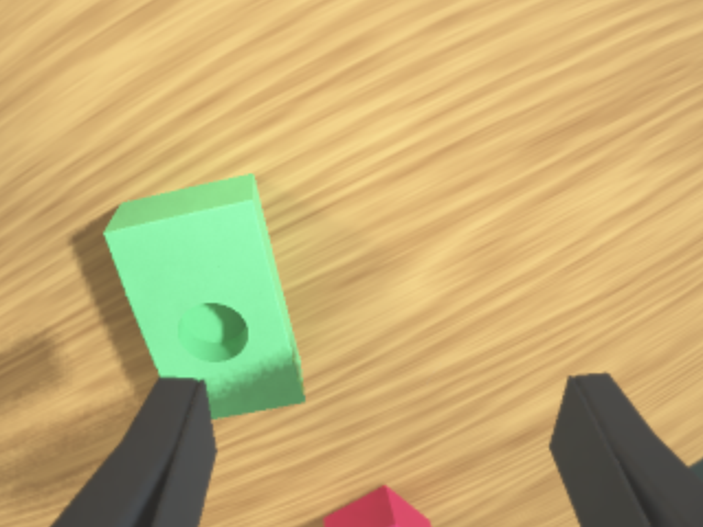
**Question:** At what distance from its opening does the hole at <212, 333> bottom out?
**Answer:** 1.1 cm

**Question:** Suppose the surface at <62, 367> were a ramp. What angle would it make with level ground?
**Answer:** 0 degrees

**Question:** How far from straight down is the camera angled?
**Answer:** 29 degrees

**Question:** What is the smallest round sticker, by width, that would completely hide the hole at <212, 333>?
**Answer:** 2.1 cm

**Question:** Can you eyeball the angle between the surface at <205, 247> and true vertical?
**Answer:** 90 degrees

